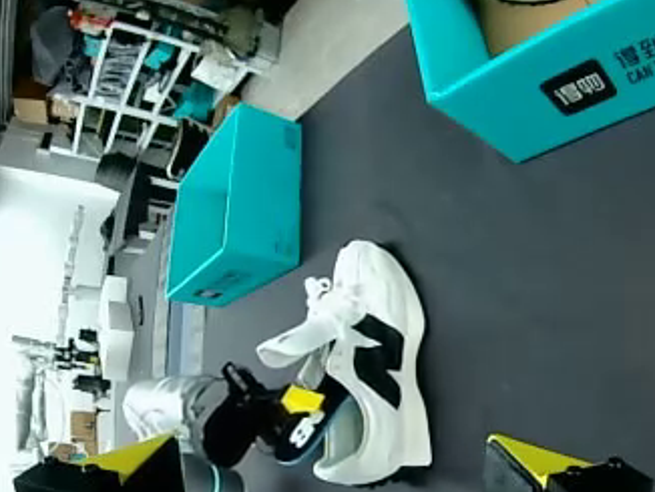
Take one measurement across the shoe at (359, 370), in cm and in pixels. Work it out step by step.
Actual size ≈ 23.5 cm
Edges: (317, 280), (405, 467)
Size in pixels = √((405 - 317)² + (467 - 280)²) = 207 px
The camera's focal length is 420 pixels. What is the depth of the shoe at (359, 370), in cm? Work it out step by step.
Distance from the camera = focal length × actual size / size in pixels = 420 × 23.5 / 207 = 47.7 cm
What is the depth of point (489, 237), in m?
0.416
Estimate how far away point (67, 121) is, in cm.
404.8
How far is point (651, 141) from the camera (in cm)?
27.4
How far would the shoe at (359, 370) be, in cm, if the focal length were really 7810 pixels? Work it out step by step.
Distance from the camera = focal length × actual size / size in pixels = 7810 × 23.5 / 207 = 886.6 cm
